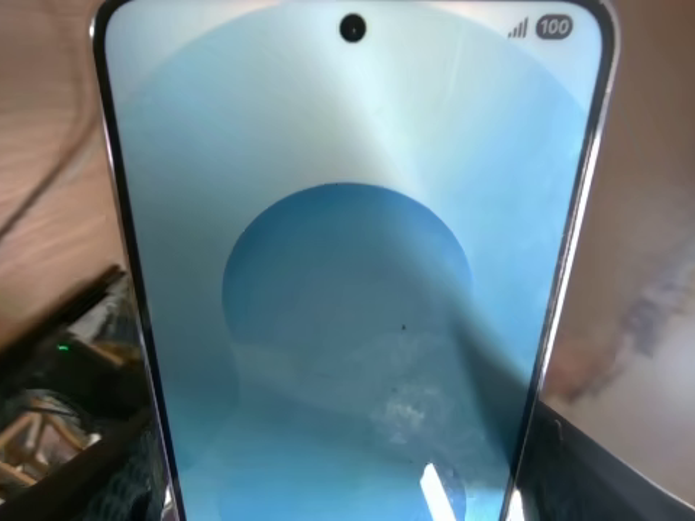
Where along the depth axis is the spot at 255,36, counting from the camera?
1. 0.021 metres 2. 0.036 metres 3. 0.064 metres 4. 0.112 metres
3.
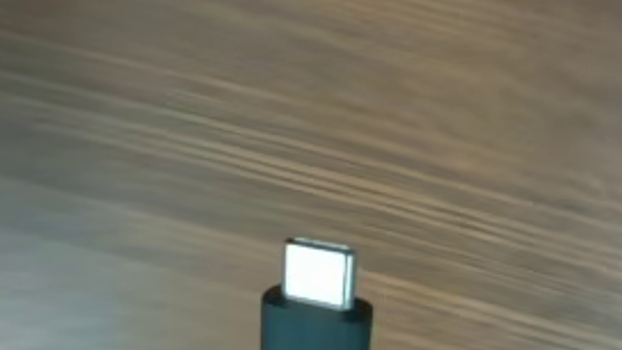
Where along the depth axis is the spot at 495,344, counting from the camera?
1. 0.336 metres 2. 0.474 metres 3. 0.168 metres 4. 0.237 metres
3.
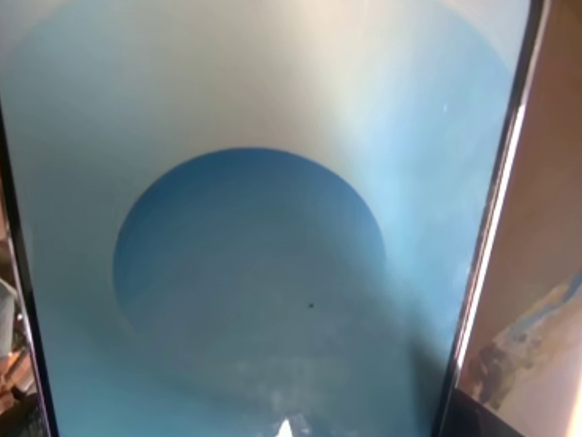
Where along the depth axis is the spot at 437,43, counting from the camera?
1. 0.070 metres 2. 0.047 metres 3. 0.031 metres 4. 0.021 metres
1.
